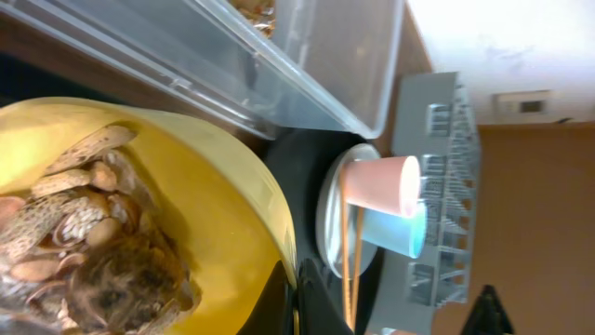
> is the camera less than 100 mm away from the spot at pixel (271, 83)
Nope.
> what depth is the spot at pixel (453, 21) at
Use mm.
Roughly 647 mm.
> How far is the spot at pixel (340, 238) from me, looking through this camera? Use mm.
Roughly 403 mm.
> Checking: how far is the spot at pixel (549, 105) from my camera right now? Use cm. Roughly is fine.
Roughly 88 cm.
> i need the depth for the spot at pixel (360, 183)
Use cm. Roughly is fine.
Roughly 37 cm.
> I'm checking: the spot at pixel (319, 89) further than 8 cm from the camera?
Yep.
